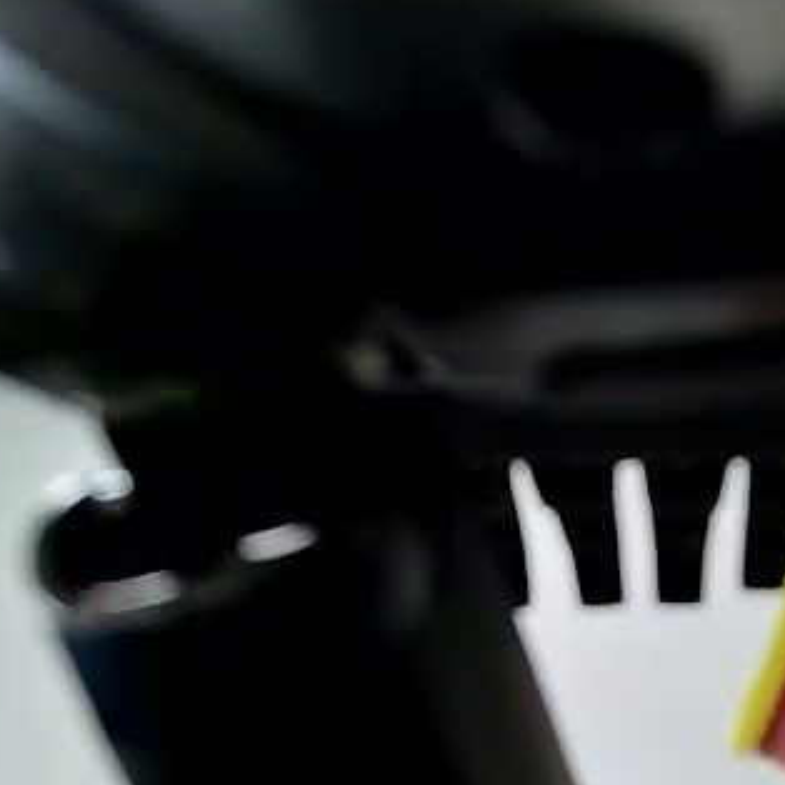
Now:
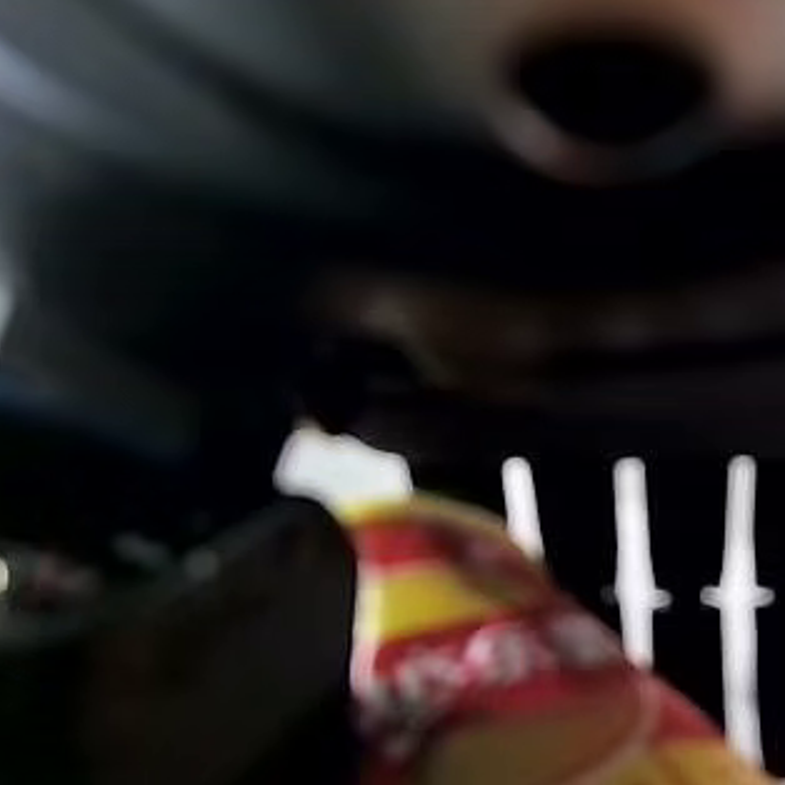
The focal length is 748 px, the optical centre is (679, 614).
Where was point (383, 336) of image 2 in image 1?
on the gripper
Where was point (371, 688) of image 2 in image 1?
hidden
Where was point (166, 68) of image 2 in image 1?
on the gripper
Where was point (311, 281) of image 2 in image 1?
on the gripper
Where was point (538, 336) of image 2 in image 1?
on the gripper
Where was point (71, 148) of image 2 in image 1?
on the gripper
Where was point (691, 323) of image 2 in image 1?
on the gripper
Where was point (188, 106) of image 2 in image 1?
on the gripper
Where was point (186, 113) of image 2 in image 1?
on the gripper
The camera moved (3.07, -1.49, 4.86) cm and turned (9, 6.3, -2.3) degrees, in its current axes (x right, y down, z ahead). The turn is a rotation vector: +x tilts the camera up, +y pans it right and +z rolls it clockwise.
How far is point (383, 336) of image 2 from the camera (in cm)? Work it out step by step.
In image 1: it moves with the camera, so can't triangulate
Estimated depth ≈ 5.8 cm
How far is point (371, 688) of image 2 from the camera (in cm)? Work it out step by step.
In image 1: hidden, so can't triangulate
Estimated depth ≈ 8.2 cm
